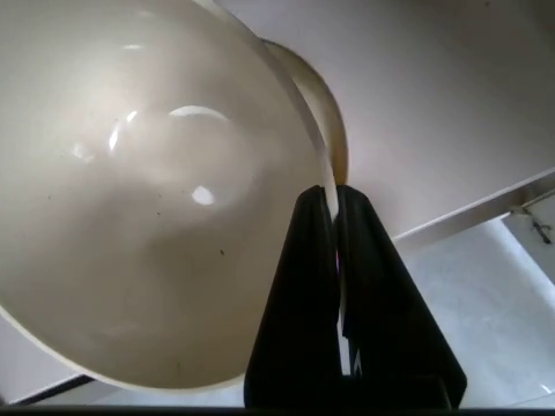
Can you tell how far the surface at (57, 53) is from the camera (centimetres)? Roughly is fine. 16 centimetres from the camera.
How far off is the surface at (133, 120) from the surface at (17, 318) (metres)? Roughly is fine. Roughly 0.10 metres in a straight line.
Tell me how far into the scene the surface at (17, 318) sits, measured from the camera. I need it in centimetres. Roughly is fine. Maybe 16 centimetres.
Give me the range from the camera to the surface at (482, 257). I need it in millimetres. About 543 millimetres.
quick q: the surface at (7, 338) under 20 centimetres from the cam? no
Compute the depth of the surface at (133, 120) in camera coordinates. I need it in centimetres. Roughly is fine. Maybe 19 centimetres.
